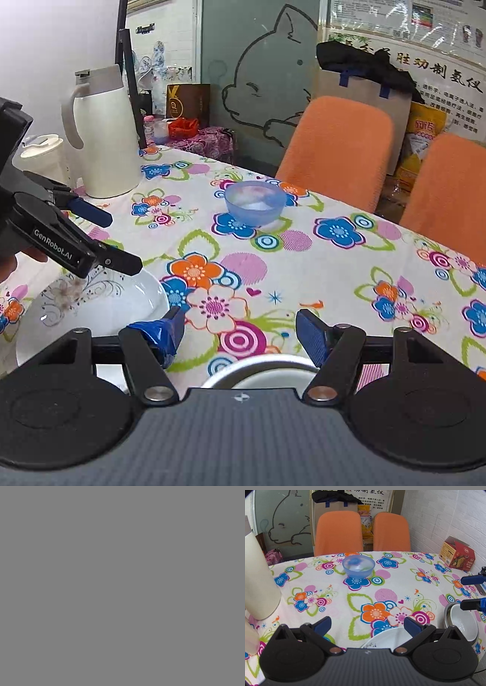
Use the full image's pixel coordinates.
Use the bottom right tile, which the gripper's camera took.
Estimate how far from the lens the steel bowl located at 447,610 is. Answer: Around 0.226 metres
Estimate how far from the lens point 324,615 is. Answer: Around 0.237 metres
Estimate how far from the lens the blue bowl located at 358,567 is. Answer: Around 0.361 metres
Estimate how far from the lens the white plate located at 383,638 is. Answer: Around 0.180 metres
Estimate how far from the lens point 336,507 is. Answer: Around 0.799 metres
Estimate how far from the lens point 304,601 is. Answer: Around 0.256 metres
